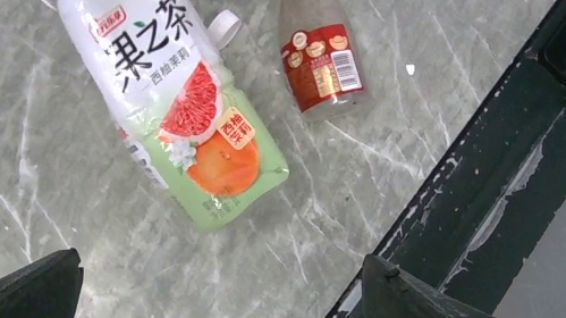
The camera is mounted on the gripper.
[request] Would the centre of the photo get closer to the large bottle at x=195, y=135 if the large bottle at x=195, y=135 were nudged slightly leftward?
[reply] no
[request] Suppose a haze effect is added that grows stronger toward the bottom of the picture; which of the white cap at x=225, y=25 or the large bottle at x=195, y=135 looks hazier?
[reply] the large bottle
